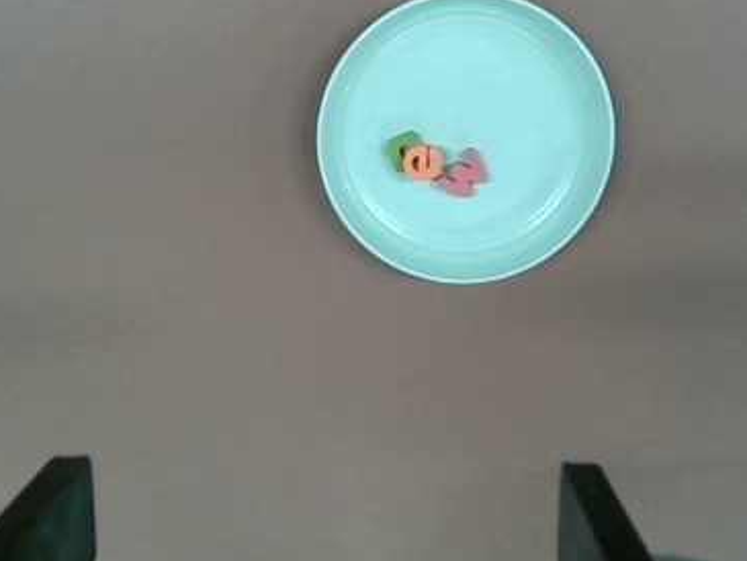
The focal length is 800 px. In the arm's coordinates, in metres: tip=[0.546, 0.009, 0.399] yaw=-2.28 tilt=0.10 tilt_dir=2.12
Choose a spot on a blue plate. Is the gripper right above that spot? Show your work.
Blue plate: pixel (477, 70)
Going straight down, the gripper lands at: (380, 159)
Error right in the image ≈ 0.066 m
Error up in the image ≈ 0.059 m
Image right, in the arm's axes = (cos(yaw), sin(yaw)) = (cos(-2.28), sin(-2.28)) = (-0.651, -0.759)
Image up, in the arm's axes = (-sin(yaw), cos(yaw)) = (0.759, -0.651)
Move = error right × image right + error up × image up = 0.066 × (-0.651, -0.759) + 0.059 × (0.759, -0.651) = (0.002, -0.089) m
Goal = tip + move = (0.546, 0.009) + (0.002, -0.089) = (0.548, -0.080) m
Length of the move = √(0.002² + (-0.089)²) = 0.089 m
Lined up (within 0.02 m)? 0.089 ≥ 0.02, so no
